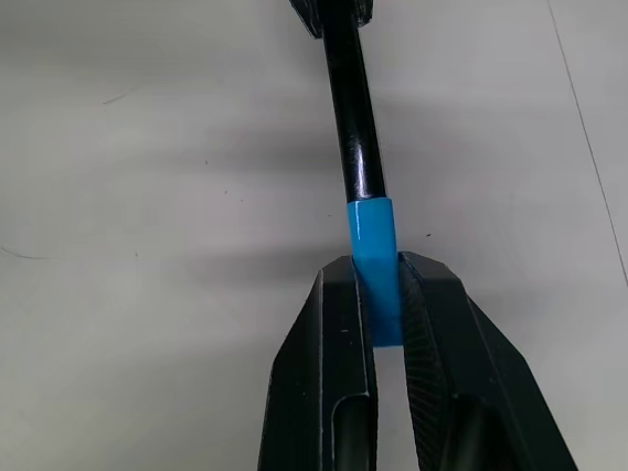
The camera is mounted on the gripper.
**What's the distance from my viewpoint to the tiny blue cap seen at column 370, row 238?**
approx. 9.4 centimetres

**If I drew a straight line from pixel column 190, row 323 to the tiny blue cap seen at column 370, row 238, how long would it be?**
approx. 8.8 centimetres

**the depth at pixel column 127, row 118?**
approx. 17.1 centimetres

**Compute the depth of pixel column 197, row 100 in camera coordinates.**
approx. 17.8 centimetres

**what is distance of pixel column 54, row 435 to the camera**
approx. 13.6 centimetres

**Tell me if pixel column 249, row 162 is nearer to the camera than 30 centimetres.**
yes

